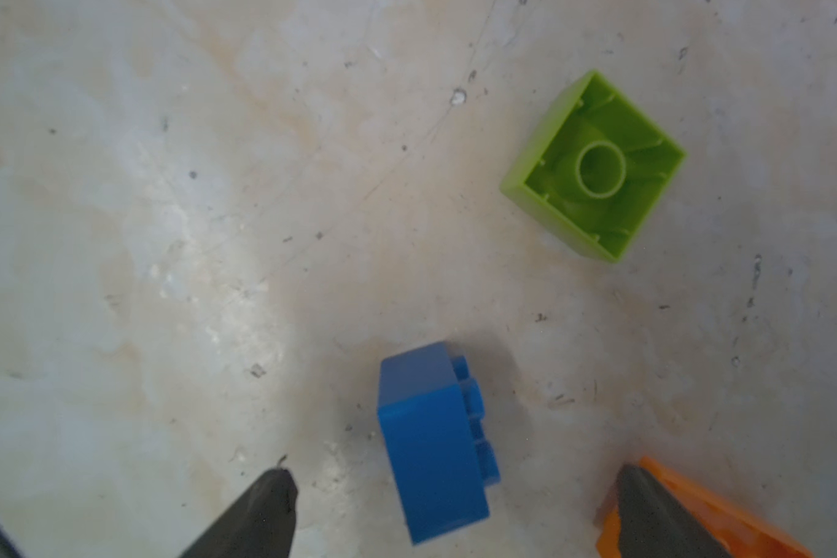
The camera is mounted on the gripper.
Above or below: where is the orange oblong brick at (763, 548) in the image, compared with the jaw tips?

below

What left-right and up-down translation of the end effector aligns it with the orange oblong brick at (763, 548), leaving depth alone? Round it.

4 inches right, 2 inches down

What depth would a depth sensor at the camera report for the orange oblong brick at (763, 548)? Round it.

approximately 5 inches

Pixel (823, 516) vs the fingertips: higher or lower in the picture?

lower

